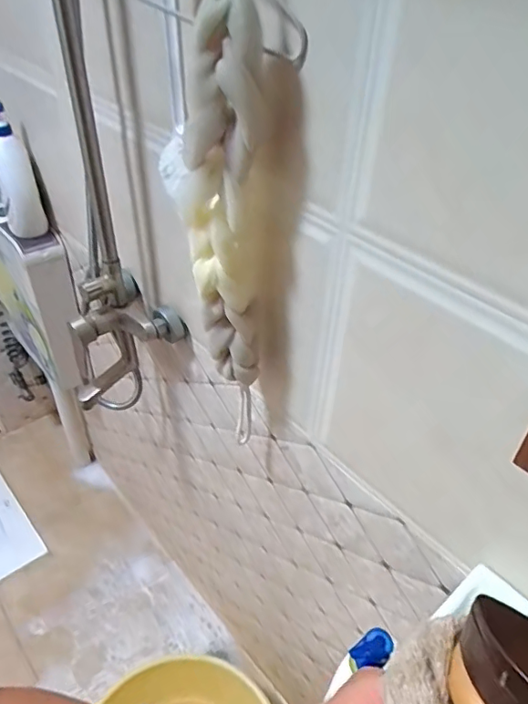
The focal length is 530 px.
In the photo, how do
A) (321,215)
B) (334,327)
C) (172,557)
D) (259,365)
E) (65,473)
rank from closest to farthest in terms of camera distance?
(321,215), (334,327), (259,365), (172,557), (65,473)

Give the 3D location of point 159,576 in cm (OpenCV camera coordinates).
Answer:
(-29.2, 62.7, 145.8)

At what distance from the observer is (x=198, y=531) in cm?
120.6

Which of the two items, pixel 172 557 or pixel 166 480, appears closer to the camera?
pixel 166 480

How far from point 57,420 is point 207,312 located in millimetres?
1868

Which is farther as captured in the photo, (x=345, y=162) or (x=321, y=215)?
(x=321, y=215)

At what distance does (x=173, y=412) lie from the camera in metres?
1.092

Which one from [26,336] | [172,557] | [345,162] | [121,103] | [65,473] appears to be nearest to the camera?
[345,162]

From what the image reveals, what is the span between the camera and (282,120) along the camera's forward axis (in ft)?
1.698

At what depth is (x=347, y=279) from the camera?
1.689 ft

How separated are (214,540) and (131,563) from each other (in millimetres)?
453

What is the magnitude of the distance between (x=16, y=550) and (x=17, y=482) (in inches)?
10.55

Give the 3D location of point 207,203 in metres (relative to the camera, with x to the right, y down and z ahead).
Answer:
(-0.056, -0.146, 0.534)

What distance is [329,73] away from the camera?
43.2 cm

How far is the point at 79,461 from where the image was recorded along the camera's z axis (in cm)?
192.4

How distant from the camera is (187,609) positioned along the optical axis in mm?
1418

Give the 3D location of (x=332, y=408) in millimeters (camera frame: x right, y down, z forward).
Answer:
(80, 67, 614)

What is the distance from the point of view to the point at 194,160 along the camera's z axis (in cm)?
50.6

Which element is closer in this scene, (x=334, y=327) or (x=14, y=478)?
(x=334, y=327)

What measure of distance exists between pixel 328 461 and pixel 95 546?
1318mm

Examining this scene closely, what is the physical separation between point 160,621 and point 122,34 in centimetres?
136.1

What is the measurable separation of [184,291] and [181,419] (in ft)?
0.951

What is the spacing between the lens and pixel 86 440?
192.4 cm
